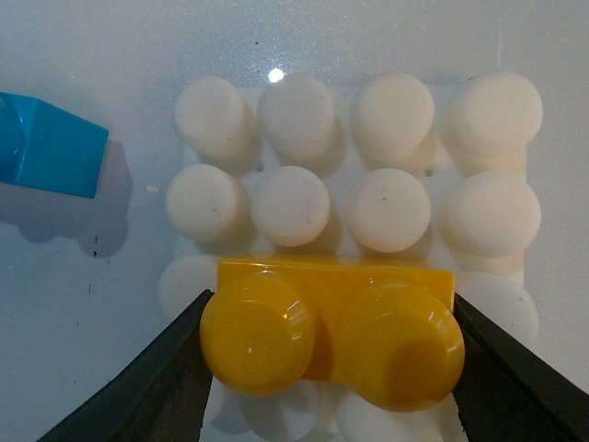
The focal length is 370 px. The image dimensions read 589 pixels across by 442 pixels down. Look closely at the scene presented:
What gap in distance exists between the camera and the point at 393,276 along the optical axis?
0.087m

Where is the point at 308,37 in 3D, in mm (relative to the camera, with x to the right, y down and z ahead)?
(6, -78, 151)

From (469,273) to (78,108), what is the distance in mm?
178

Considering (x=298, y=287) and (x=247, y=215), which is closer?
(x=298, y=287)

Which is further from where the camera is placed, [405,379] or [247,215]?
[247,215]

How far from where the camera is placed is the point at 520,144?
112 mm

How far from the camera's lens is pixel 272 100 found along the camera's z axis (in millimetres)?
127

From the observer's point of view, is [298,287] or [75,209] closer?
[298,287]

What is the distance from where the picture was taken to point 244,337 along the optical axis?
7.7cm

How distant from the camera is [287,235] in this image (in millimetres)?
122

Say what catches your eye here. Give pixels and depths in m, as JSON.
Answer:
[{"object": "yellow block", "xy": [332, 333], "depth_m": 0.089}, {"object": "blue brick", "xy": [51, 145], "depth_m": 0.138}]

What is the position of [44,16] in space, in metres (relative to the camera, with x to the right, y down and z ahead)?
(-0.119, -0.100, 0.174)

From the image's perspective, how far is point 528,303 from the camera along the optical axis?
10.9 cm

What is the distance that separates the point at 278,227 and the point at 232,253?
0.073ft

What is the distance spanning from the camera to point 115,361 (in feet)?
0.520

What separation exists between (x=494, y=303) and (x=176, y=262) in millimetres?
103

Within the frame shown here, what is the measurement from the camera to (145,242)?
15.9 cm

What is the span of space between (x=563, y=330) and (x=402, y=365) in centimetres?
9.3
